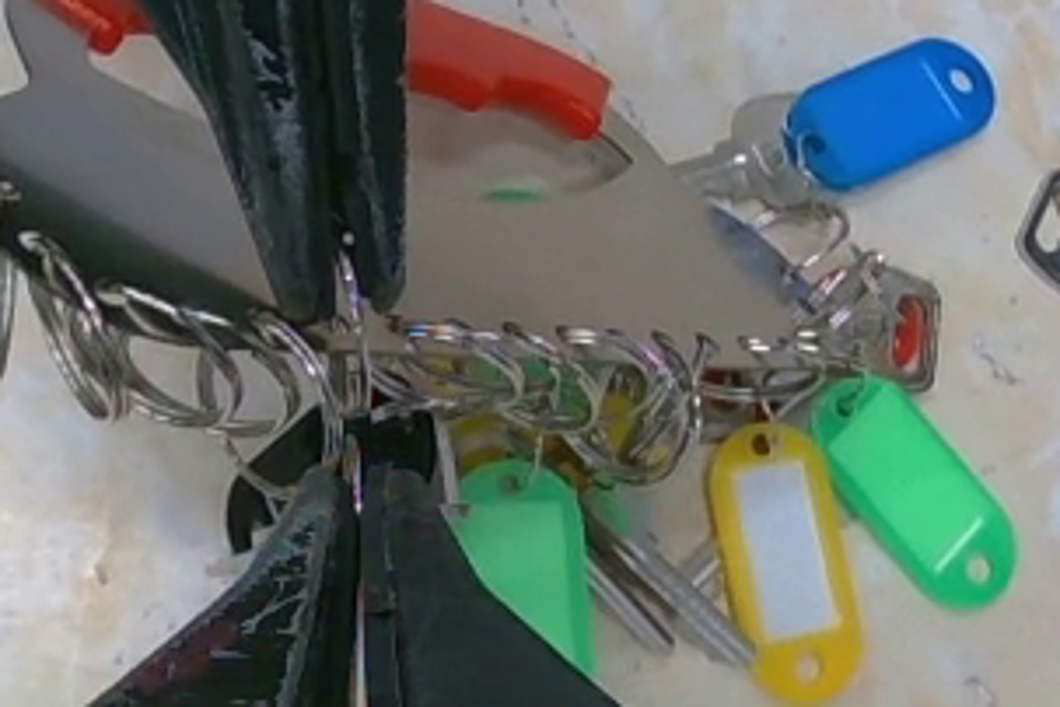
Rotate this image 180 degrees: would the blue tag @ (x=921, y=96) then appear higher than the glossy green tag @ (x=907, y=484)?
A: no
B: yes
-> A
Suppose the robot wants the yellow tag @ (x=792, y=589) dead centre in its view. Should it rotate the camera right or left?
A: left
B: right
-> B
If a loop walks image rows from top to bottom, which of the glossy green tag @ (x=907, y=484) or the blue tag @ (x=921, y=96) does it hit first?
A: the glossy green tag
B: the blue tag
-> B
